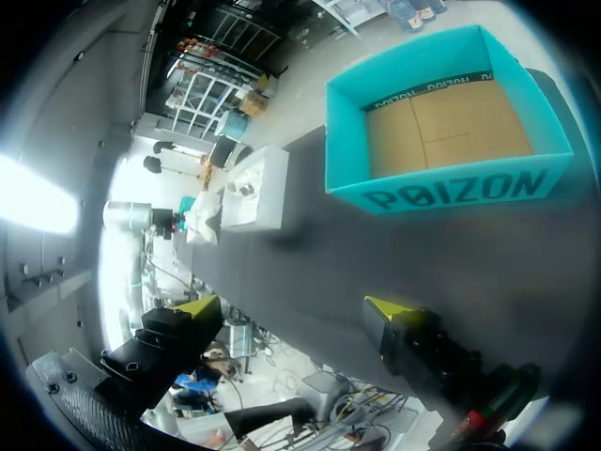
Estimate depth: the spot at <178, 105>.
1: 0.57 meters
2: 0.98 meters
3: 1.70 meters
4: 2.96 meters
-> 4
Looking at this photo, what's the depth of the spot at <461, 241>?
1: 0.25 meters
2: 0.12 meters
3: 1.10 meters
4: 0.53 meters
-> 1
From the camera's point of view, is the spot at <327, 207> more than 0.21 meters away?
1: Yes
2: No
-> 1
